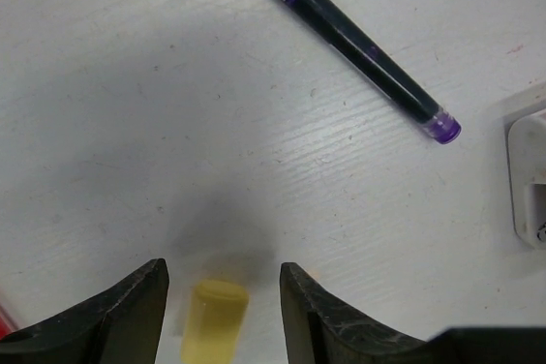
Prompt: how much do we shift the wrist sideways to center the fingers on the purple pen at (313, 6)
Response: Right by 2.9 cm

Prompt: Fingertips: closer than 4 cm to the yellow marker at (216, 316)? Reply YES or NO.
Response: YES

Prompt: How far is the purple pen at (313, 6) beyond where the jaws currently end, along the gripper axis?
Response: Approximately 4.7 cm

